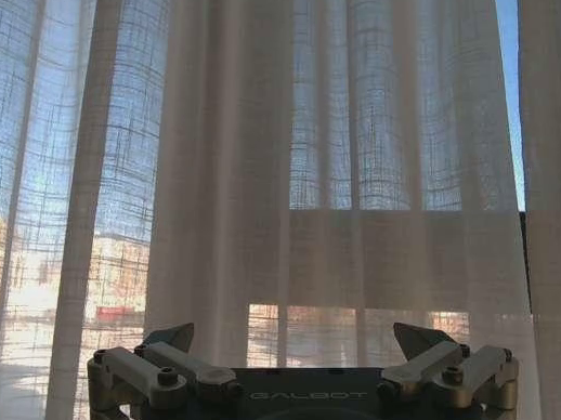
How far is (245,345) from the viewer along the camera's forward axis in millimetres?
1780

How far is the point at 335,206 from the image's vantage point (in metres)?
1.873

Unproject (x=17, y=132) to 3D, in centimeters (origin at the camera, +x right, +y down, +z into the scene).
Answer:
(-121.5, -35.8, 196.3)

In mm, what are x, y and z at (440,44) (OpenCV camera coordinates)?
(734, -758, 2006)

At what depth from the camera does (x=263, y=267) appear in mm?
1836

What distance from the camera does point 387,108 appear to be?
1.955 m

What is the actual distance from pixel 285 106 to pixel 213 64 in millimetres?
426

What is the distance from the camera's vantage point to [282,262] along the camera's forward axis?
1826 mm

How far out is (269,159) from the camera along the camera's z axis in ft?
6.357

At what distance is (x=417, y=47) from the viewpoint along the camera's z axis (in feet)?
6.592

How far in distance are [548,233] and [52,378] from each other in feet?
6.835

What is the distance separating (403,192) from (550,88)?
0.738 meters

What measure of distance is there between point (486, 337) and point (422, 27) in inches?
55.18

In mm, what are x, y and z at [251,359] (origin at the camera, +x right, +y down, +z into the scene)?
(-121, 633, 1768)

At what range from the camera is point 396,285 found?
179.4 cm

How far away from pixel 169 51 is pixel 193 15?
9.01 inches

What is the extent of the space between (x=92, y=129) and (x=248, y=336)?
1168 mm

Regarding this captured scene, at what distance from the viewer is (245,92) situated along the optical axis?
2028 millimetres
